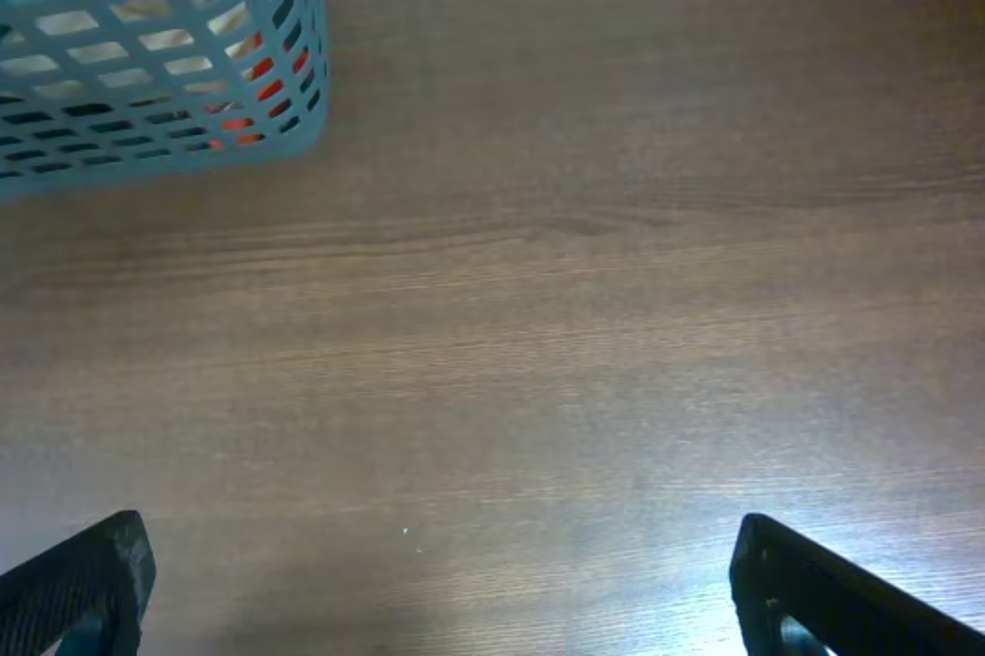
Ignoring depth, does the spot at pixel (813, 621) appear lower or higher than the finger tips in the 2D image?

lower

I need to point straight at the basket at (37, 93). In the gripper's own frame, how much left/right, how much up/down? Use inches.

left: 8.8 in, then up: 2.1 in

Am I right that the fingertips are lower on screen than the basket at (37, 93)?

yes

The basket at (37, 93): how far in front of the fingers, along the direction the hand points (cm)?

approximately 27.1 cm

